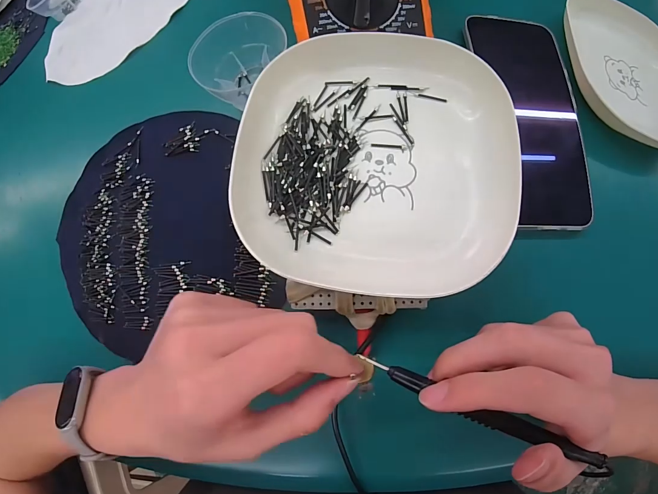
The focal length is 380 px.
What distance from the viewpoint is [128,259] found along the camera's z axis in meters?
0.241

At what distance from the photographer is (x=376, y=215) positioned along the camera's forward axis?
199 mm

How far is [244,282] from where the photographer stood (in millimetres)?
235

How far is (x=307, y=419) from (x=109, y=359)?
0.581 feet

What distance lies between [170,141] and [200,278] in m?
0.105

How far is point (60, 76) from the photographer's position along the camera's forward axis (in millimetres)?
277

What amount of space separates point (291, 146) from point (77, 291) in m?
0.199

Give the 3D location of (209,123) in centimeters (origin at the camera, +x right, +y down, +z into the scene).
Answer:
(-8.5, -9.0, 25.0)

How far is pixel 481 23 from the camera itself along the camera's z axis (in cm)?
23.2

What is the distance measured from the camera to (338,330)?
0.217m

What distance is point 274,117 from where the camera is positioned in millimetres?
205

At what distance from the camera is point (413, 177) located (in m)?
0.200

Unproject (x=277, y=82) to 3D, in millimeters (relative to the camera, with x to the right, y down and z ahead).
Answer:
(-28, -95, 200)

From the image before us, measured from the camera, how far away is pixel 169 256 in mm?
239

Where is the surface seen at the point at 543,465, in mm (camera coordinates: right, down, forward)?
(79, 76, 101)
